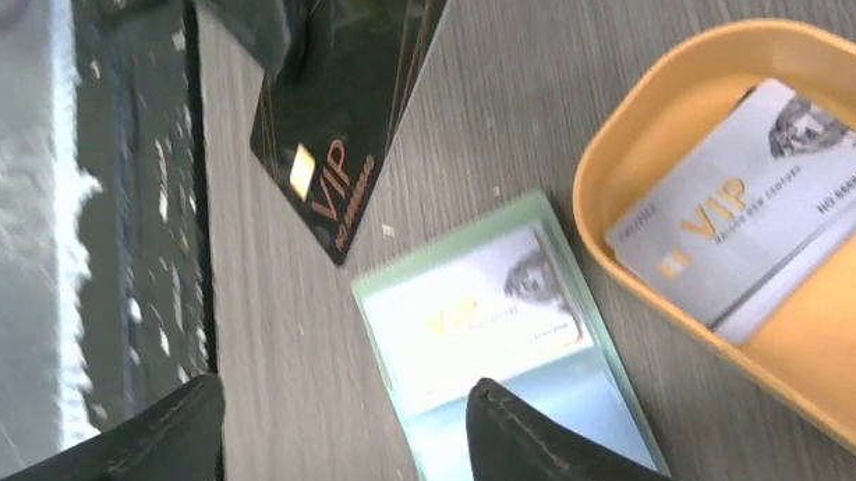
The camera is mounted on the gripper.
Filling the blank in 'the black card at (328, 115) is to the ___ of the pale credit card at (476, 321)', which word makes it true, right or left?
left
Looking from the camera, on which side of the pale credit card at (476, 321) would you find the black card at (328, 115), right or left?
left
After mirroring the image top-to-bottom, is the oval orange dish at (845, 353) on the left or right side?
right
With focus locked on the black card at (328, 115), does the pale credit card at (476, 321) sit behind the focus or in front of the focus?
behind the focus
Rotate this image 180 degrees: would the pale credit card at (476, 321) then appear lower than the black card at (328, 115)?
no
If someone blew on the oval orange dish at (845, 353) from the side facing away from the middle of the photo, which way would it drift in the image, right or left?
left
